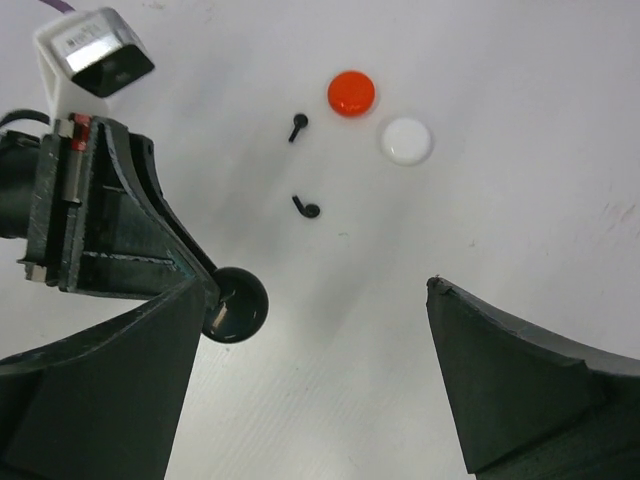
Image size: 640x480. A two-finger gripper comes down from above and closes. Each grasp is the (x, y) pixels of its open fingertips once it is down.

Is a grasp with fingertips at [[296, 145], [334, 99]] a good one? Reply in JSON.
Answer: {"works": false, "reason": "finger_hits_object"}

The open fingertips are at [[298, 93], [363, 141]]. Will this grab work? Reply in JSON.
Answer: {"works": false, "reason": "slips"}

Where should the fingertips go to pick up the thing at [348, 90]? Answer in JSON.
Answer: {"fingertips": [[318, 98], [383, 96]]}

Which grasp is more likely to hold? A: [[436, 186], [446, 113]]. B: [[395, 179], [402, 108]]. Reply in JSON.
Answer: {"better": "B", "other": "misses"}

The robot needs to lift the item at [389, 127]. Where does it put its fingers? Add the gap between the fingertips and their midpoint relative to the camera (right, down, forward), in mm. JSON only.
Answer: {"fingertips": [[372, 134], [439, 153]], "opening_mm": 71, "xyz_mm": [87, -100, 398]}

